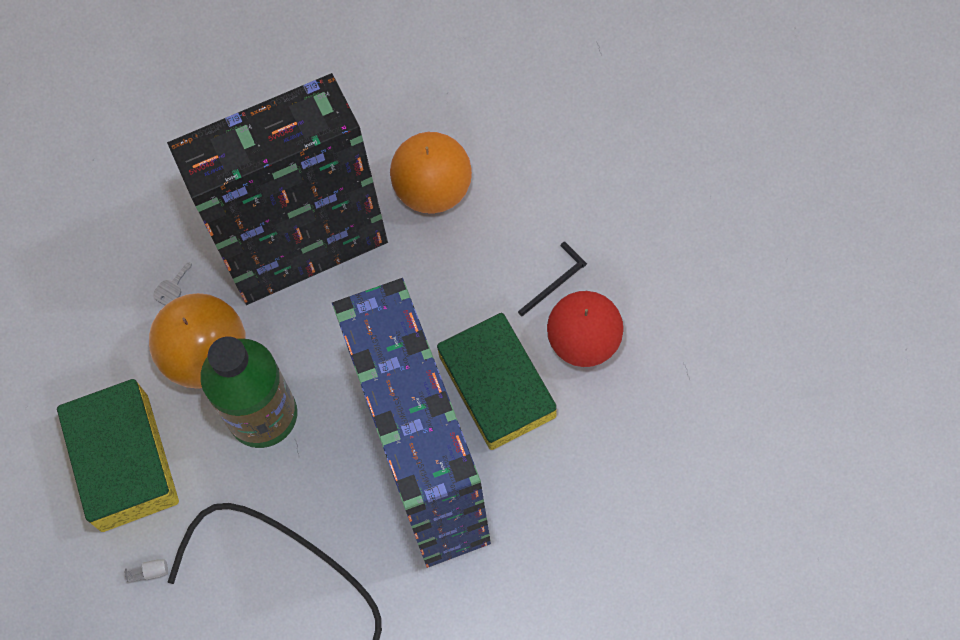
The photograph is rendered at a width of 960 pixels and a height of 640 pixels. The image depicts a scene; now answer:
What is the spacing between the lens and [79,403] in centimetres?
115.8

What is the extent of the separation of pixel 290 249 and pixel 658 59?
419mm

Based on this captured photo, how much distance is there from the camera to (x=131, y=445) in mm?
1140

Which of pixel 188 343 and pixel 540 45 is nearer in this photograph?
pixel 188 343

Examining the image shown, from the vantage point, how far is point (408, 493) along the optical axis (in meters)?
0.956

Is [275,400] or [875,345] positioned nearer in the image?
[275,400]

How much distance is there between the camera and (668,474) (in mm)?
1150

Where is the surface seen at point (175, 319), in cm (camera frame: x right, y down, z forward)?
(-26.2, 0.0, 114.6)

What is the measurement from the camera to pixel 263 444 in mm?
1169

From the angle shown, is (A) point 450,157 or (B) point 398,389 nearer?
(B) point 398,389

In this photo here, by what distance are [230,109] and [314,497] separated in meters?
0.410

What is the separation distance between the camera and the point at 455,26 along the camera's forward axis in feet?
4.410

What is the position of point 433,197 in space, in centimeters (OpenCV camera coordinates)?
(-4.2, -11.1, 121.1)

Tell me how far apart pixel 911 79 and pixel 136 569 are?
0.855m

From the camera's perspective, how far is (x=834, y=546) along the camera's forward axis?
111.9 centimetres

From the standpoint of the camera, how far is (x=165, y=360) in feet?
3.759

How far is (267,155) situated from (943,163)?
639mm
